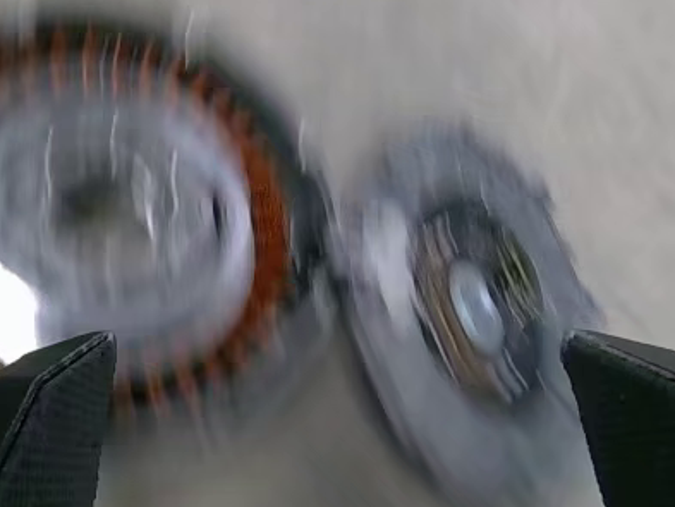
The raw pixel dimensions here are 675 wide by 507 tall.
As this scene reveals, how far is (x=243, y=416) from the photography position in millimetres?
125

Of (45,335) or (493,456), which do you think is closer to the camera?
(45,335)

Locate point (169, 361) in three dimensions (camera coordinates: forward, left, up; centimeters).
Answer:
(11.9, 3.0, -1.9)

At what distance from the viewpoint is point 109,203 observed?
122mm

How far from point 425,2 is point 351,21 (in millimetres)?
33

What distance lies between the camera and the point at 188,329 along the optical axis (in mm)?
123

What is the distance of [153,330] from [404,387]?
1.97 inches

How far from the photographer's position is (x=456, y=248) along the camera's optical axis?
0.161m

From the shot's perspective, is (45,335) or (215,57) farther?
(215,57)

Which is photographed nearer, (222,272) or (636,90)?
(222,272)

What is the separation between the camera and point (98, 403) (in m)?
0.091

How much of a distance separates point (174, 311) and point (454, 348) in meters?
0.062

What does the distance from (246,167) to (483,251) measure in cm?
6.2

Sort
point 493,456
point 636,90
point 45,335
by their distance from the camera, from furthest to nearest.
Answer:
point 636,90
point 493,456
point 45,335

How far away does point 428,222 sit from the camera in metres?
0.159

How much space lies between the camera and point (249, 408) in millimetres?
127

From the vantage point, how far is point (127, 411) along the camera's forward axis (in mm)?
113

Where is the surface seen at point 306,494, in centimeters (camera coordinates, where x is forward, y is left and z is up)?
(12.7, 0.6, -4.6)

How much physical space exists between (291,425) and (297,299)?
25 mm

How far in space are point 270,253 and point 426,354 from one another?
0.039 meters

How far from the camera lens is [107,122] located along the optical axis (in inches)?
5.01

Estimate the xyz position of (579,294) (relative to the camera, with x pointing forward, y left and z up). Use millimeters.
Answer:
(183, -62, -11)

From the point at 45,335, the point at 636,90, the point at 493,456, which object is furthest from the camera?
the point at 636,90
